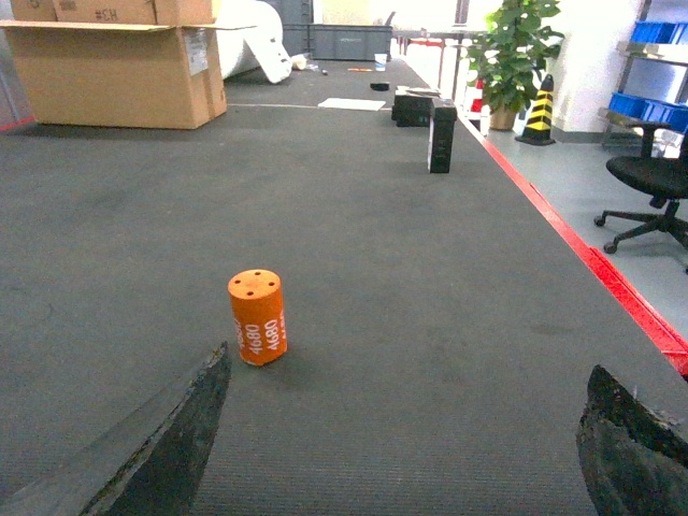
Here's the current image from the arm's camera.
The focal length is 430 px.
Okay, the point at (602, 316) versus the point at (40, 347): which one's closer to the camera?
It looks like the point at (40, 347) is nearer.
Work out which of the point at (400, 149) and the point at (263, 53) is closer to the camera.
Pretty sure it's the point at (400, 149).
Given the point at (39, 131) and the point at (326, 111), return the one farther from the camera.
My answer is the point at (326, 111).
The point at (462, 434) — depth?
Somewhere near 345 millimeters.
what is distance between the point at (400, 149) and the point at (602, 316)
roughly 672 millimeters
